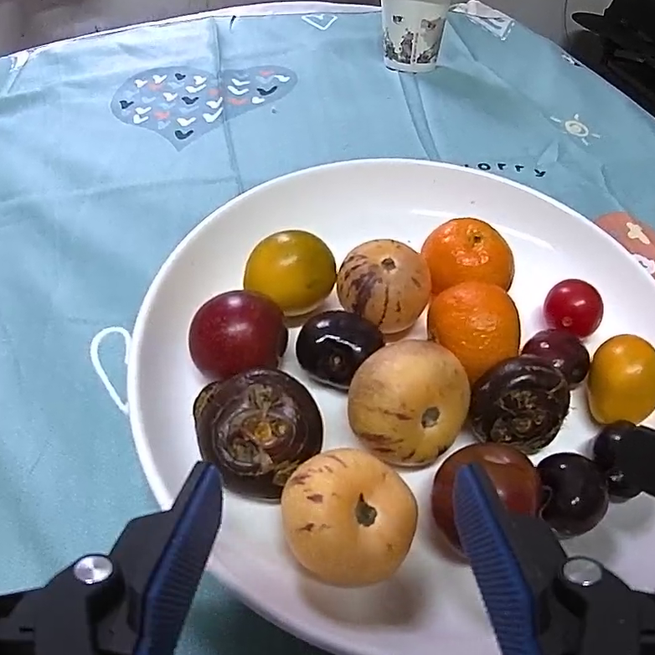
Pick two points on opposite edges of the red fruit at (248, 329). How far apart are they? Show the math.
Physical size ≈ 3.8 cm
Edges: (188, 342), (284, 323)
Size in pixels = √((284 − 188)² + (342 − 323)²) = 98 px
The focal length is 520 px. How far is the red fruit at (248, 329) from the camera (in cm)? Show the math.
Depth = focal length × physical size / size in pixels = 520 × 3.8 / 98 = 20.2 cm
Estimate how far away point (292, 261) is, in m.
0.21
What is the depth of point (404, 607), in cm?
15.7
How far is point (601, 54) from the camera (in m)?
1.03
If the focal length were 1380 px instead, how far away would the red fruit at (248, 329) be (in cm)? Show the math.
Depth = focal length × physical size / size in pixels = 1380 × 3.8 / 98 = 53.5 cm
